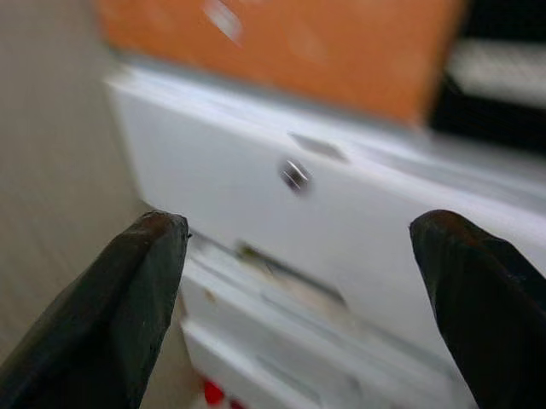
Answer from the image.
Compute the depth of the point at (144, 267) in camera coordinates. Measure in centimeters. about 6.9 cm
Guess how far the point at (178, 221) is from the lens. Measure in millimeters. about 92 mm
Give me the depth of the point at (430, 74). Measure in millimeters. about 185 mm
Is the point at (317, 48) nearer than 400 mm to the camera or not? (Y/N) Y
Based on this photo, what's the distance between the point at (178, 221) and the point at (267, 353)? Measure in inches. about 18.5 in
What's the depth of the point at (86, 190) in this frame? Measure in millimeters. about 331 mm
